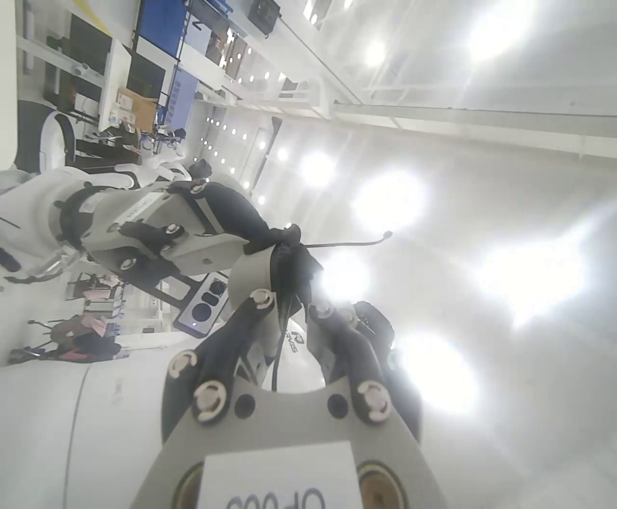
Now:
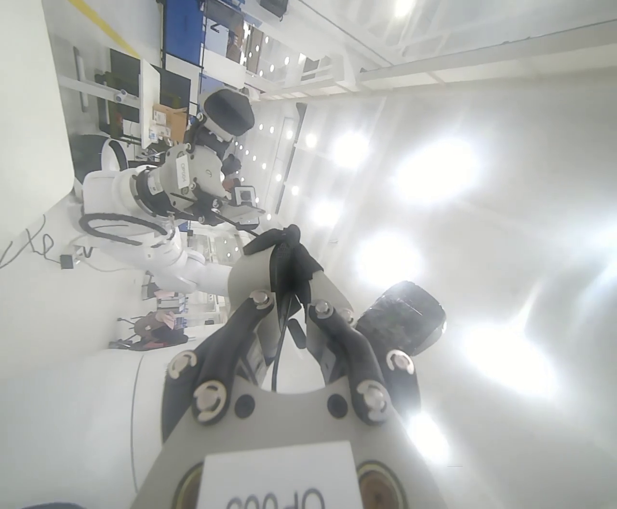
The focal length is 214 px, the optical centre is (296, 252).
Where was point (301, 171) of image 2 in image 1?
[271, 182]
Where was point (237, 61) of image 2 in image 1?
[216, 63]
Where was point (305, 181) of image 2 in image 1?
[273, 193]
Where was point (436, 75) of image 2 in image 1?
[396, 121]
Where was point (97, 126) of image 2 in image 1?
[41, 93]
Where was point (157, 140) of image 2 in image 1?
[118, 124]
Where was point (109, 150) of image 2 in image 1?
[54, 124]
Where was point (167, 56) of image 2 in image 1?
[141, 39]
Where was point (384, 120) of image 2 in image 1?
[351, 150]
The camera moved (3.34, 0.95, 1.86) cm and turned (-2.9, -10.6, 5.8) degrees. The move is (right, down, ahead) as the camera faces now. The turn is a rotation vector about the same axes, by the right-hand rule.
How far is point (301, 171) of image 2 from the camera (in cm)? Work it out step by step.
Match in image 1: (271, 182)
Lens distortion: small
Without the rotation = (271, 182) rotated by (2.9, 10.6, -5.8) degrees = (303, 171)
Shift in x = 303 - 301 = 2 px, too small to triangulate
Depth by eye ≈ 575.1 cm
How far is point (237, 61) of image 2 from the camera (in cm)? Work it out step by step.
Match in image 1: (216, 63)
Lens distortion: small
Without the rotation = (216, 63) rotated by (2.9, 10.6, -5.8) degrees = (238, 62)
Shift in x = 238 - 237 = 1 px, too small to triangulate
Depth by eye ≈ 534.7 cm
